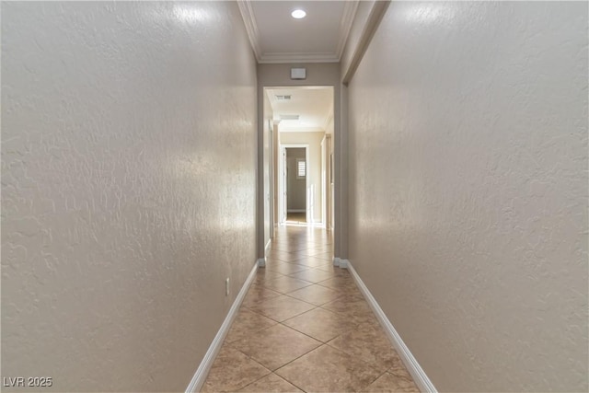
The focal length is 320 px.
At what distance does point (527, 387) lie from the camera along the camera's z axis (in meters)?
0.92

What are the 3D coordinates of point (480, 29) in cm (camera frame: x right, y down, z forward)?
(65, -58, 112)

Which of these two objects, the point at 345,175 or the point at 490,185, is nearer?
the point at 490,185

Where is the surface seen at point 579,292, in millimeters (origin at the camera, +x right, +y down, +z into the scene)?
(673, 226, 754)

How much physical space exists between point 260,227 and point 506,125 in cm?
355

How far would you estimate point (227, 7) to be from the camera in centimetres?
243

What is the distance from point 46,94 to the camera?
649 mm

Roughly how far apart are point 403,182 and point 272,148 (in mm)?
5042

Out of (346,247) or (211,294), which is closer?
(211,294)

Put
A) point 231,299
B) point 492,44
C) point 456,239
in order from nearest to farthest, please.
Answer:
1. point 492,44
2. point 456,239
3. point 231,299

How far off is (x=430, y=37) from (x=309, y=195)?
777 cm

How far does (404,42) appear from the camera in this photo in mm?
1939

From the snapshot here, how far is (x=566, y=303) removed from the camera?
0.79m

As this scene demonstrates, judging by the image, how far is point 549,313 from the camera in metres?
0.84

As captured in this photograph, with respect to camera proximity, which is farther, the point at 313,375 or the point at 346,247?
the point at 346,247

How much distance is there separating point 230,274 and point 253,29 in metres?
2.58

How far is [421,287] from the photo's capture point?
1706 millimetres

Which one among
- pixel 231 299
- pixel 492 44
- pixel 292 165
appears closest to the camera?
pixel 492 44

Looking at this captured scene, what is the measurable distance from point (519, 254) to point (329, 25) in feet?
10.5

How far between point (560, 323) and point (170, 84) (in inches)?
58.9

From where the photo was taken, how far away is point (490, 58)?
41.9 inches

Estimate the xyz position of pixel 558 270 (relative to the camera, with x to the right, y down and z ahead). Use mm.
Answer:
(671, 187, 812)

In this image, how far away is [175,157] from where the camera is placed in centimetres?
135
